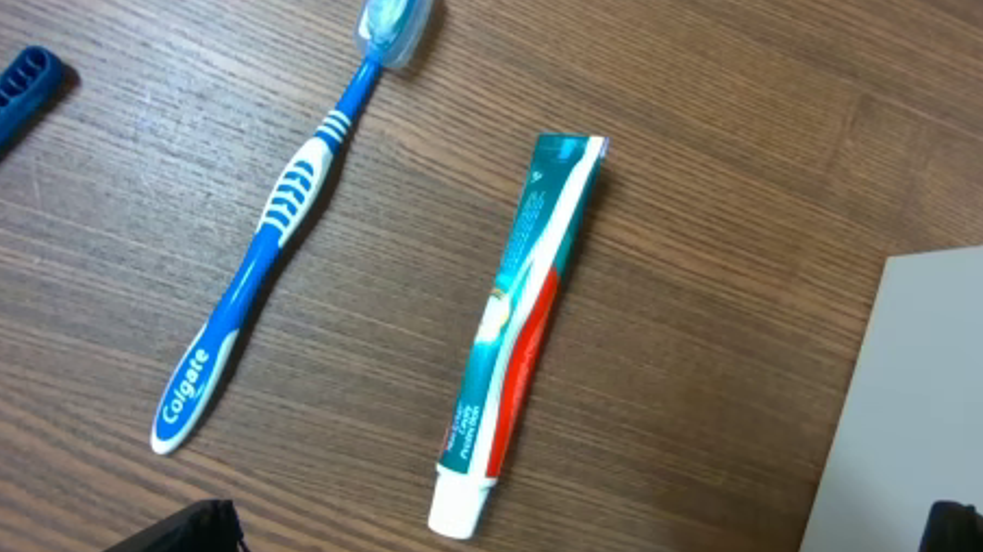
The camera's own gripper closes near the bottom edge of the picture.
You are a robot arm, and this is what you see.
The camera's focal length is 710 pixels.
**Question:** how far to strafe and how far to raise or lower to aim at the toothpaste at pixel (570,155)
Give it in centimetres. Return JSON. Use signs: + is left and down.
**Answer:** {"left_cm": 0.4, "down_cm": -0.6}

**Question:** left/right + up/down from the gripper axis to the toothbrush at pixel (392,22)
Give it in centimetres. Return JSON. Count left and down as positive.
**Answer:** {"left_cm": 6.3, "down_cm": -4.8}

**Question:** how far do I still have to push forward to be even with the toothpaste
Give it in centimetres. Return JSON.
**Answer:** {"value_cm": 16.8}

